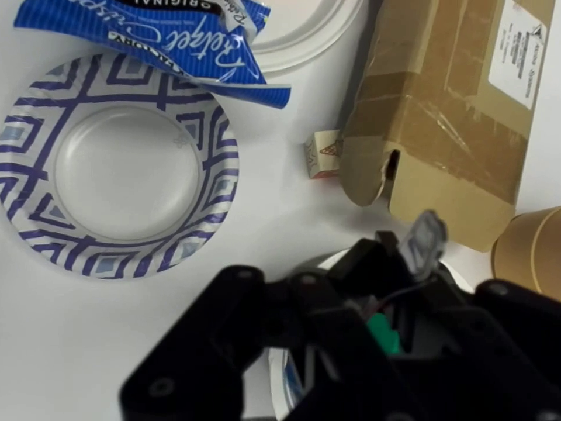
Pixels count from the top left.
### Does pixel (290, 316) appear closer to the camera than pixel (158, 309) in this picture? Reply YES or NO.
YES

### For pixel (51, 183) and pixel (510, 344), which is farther from the camera?
pixel (51, 183)

### What is the depth value of pixel (16, 91) in inches?
12.2 in

### Along the viewing direction, how far away is pixel (45, 385) in inches?
11.3 in

### Could you estimate how far pixel (428, 141) is from the camera in inches?
11.1 in

### Give an estimate of the distance between pixel (158, 309) and pixel (510, 344). Use inches.
10.2 in

